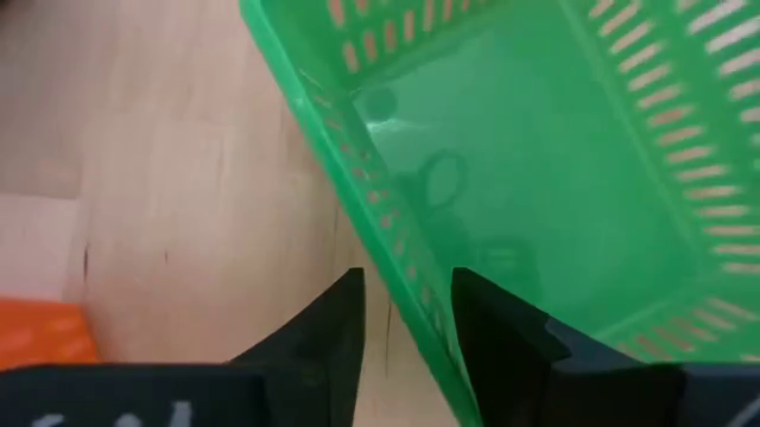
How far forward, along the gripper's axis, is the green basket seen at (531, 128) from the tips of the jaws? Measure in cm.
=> 4 centimeters
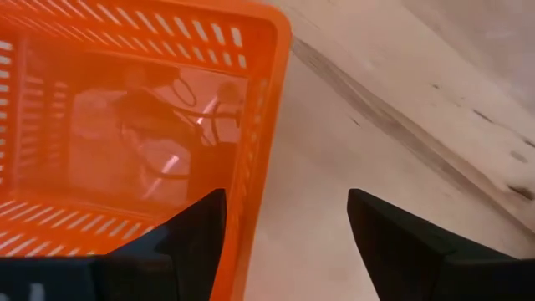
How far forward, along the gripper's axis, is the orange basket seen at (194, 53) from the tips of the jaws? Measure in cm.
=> 4 centimeters
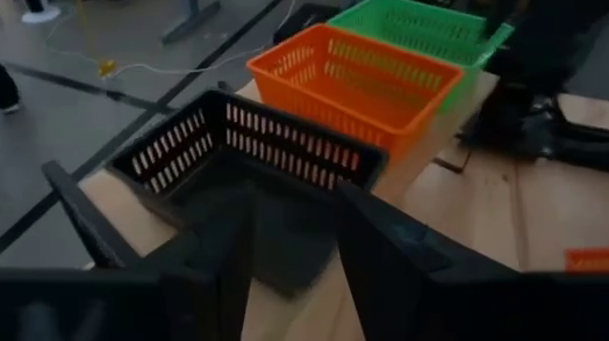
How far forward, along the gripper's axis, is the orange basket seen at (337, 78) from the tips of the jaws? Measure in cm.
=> 29 centimeters
